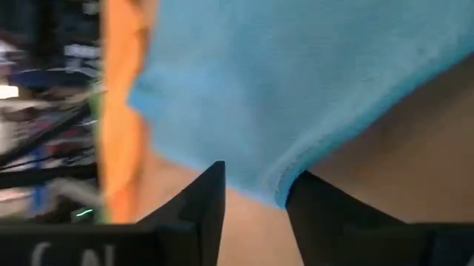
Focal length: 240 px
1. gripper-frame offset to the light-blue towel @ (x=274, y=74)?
1.2 centimetres right; 3.9 centimetres up; 4.9 centimetres forward
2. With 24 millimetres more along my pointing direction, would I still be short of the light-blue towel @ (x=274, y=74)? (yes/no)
Yes
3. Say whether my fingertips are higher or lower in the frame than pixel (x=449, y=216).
Higher
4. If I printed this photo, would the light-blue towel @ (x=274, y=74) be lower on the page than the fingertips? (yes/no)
No
